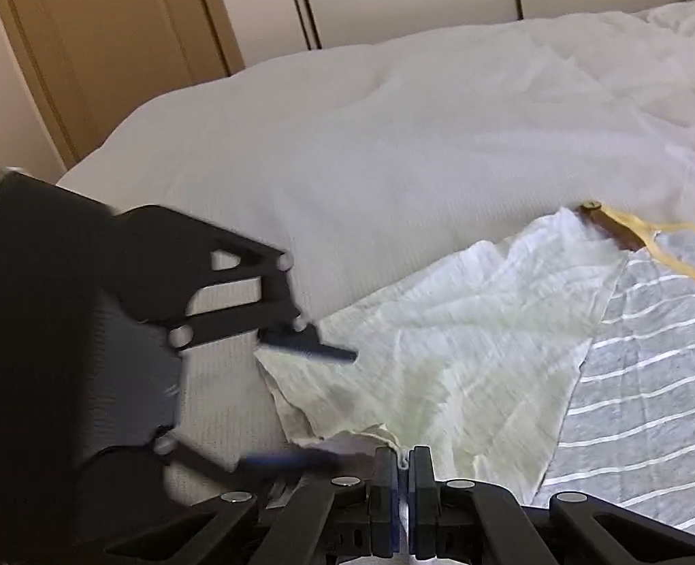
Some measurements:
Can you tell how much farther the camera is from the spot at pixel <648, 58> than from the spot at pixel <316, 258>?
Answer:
25.6 cm
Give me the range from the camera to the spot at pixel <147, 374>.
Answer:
18.0 cm
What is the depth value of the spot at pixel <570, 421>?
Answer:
21.6 cm
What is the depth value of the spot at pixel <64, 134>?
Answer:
186.6 cm
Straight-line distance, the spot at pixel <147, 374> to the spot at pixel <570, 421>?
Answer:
18.7 cm
